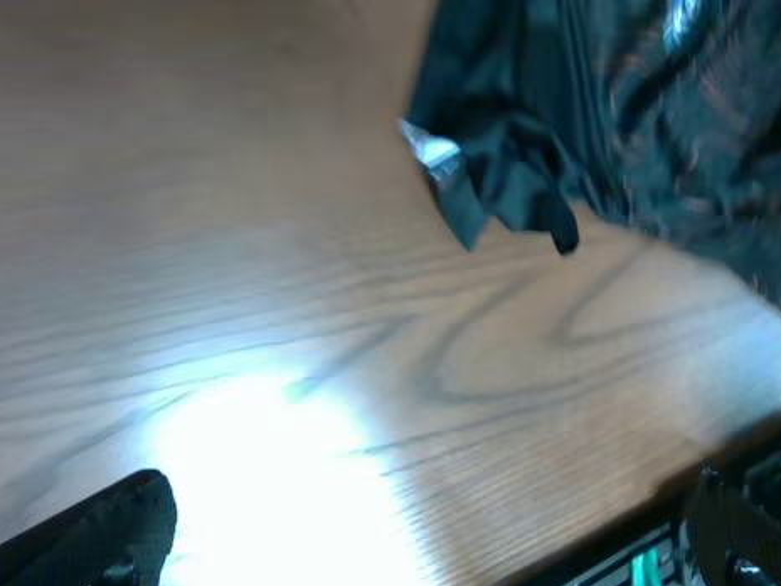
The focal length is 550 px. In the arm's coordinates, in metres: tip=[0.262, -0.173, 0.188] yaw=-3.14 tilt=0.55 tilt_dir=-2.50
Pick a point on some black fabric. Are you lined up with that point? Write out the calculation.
Black fabric: pixel (637, 108)
Spot straight below the gripper: (253, 320)
Offset right in the picture ≈ 0.240 m
Offset up in the picture ≈ 0.125 m
Picture right, in the arm's axes = (cos(yaw), sin(yaw)) = (cos(-3.14), sin(-3.14)) = (-1.000, -0.002)
Picture up, in the arm's axes = (-sin(yaw), cos(yaw)) = (0.002, -1.000)
Move = offset right * picture right + offset up * picture up = 0.240 * (-1.000, -0.002) + 0.125 * (0.002, -1.000) = (-0.240, -0.125) m
Target = tip + move = (0.262, -0.173) + (-0.240, -0.125) = (0.022, -0.298) m
Length of the move = sqrt((-0.240)^2 + (-0.125)^2) = 0.271 m
Lined up (within 0.02 m)? 0.271 >= 0.02, so no
